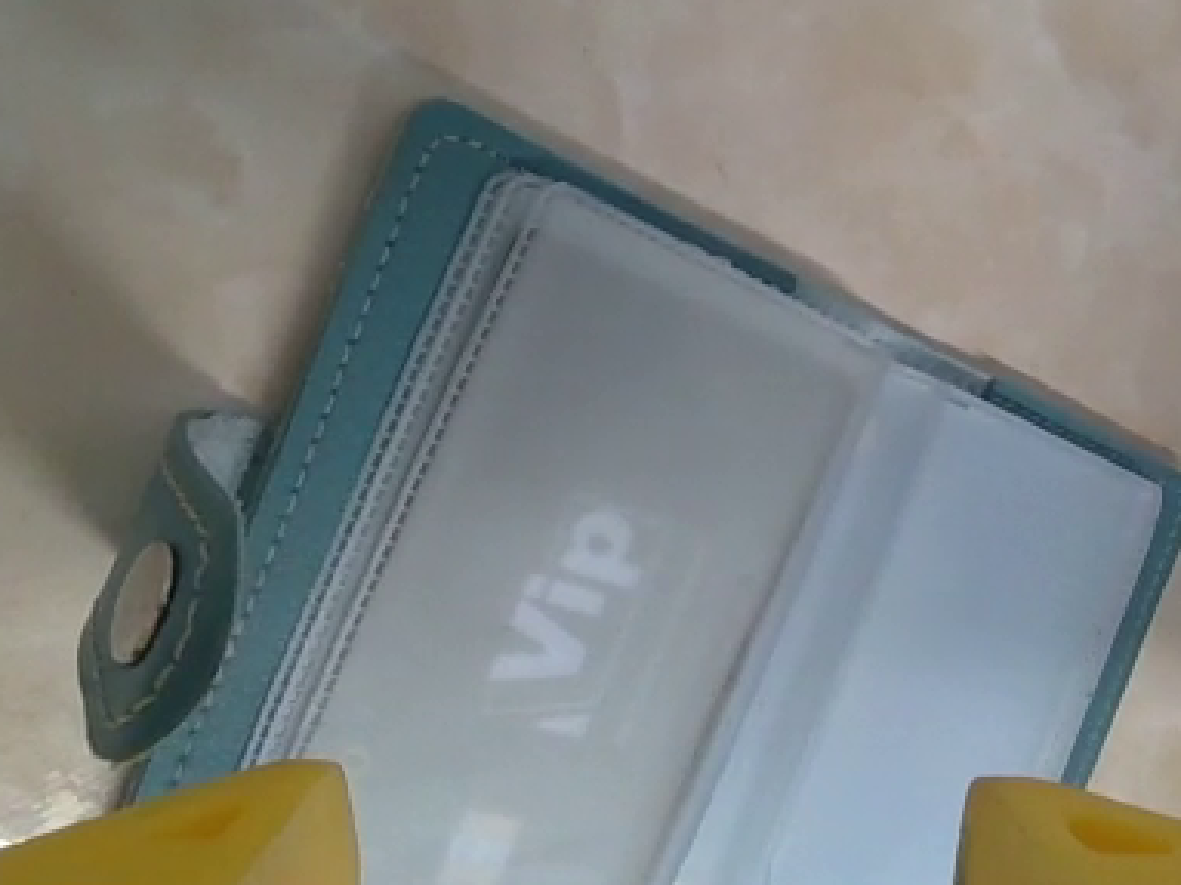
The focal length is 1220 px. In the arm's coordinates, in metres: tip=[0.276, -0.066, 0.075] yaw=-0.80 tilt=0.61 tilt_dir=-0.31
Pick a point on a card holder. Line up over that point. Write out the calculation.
Card holder: pixel (664, 584)
Going straight down, the gripper lands at: (400, 602)
Offset right in the picture: about 0.035 m
Offset up in the picture: about -0.003 m
Picture right, in the arm's axes = (cos(yaw), sin(yaw)) = (cos(-0.80), sin(-0.80)) = (0.697, -0.717)
Picture up, in the arm's axes = (-sin(yaw), cos(yaw)) = (0.717, 0.697)
Move = offset right * picture right + offset up * picture up = 0.035 * (0.697, -0.717) + (-0.003) * (0.717, 0.697) = (0.022, -0.027) m
Target = tip + move = (0.276, -0.066) + (0.022, -0.027) = (0.298, -0.093) m
Length of the move = sqrt(0.022^2 + (-0.027)^2) = 0.035 m
Already lined up (within 0.02 m)? 0.035 >= 0.02, so no
